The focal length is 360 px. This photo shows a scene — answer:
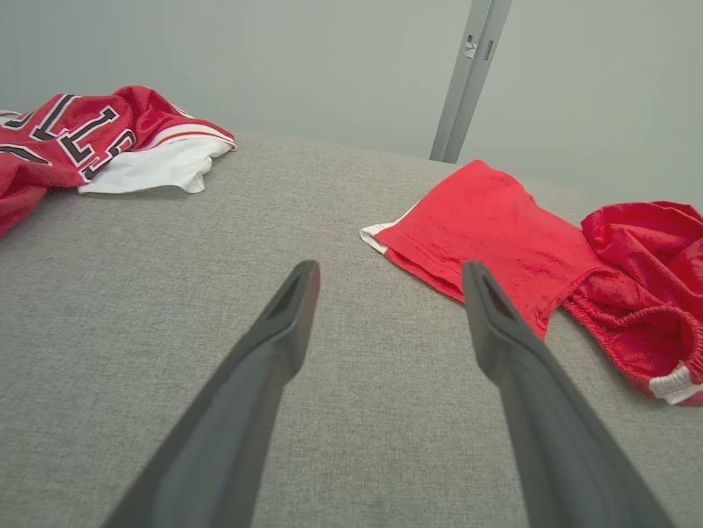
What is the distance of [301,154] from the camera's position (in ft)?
1.268

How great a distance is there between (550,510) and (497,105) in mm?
699

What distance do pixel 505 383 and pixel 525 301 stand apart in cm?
18.5

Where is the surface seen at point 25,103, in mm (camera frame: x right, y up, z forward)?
(-602, 295, 659)

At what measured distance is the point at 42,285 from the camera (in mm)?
213

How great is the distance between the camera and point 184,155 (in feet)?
1.032

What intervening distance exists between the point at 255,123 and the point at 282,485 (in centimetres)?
65.8

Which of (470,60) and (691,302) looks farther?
(470,60)

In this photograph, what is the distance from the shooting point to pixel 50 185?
10.22 inches

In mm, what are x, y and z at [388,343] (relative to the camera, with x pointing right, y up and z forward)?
(23, -48, 215)

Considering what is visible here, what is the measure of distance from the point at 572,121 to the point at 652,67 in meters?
0.159

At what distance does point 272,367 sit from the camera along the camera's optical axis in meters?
0.079

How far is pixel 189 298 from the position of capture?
0.721 feet

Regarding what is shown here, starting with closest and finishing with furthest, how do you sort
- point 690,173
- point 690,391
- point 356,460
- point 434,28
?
1. point 356,460
2. point 690,391
3. point 434,28
4. point 690,173

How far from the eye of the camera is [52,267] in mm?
223

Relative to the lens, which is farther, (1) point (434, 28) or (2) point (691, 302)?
(1) point (434, 28)

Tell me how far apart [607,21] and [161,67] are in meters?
0.768

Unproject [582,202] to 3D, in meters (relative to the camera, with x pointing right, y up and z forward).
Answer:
(0.277, 0.074, 0.400)

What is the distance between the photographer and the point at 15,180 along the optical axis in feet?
0.763

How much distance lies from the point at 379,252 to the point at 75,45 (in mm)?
692

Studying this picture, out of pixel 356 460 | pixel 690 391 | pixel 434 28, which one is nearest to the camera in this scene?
pixel 356 460

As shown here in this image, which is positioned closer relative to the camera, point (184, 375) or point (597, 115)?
point (184, 375)

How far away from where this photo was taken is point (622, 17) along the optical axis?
20.72 inches
